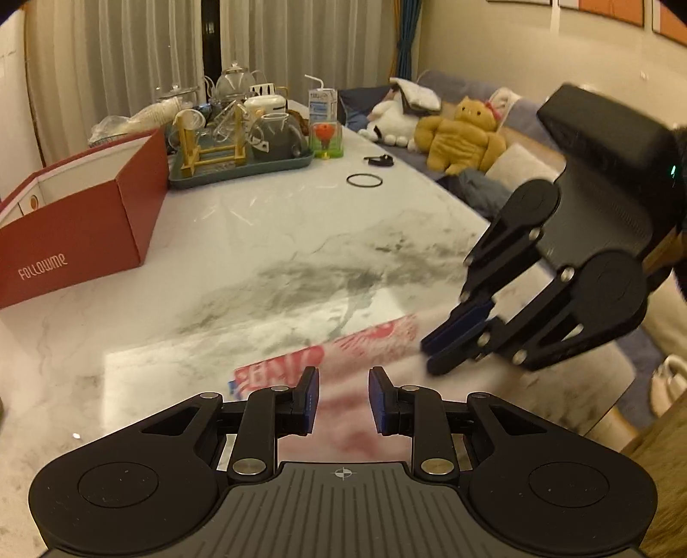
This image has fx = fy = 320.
**Work out how far the sofa @ <527, 118> is from the camera's viewpoint. (Unit: centimetres) Number only.**
117.4

**Which is further into the scene, pixel <124, 272> or the small wooden rack @ <213, 152>?**
small wooden rack @ <213, 152>

**Given 56 cm, is the red open box @ <82, 215> nearer the camera than that? Return a boolean.**
True

**Measured from the camera, is pixel <174, 112> farther than pixel <394, 197>? Return a boolean.**
True

**I need to know which of the grey pot @ <277, 137> and the drink carton @ <321, 105> is farther from the camera.**
drink carton

